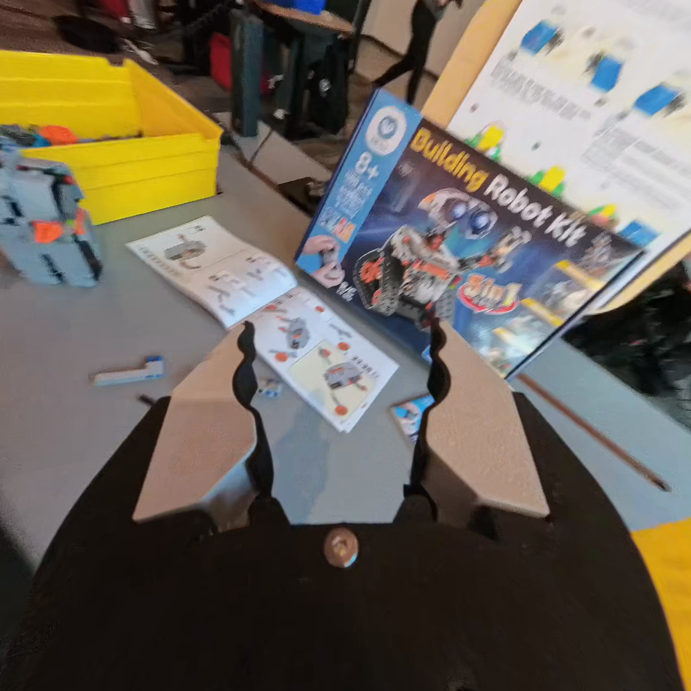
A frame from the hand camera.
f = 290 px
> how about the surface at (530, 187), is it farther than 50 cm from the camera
No
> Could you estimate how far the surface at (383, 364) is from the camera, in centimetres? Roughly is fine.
Roughly 39 cm
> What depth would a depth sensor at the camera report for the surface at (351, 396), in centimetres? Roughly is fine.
Roughly 35 cm
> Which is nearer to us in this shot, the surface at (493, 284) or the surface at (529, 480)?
The surface at (529, 480)
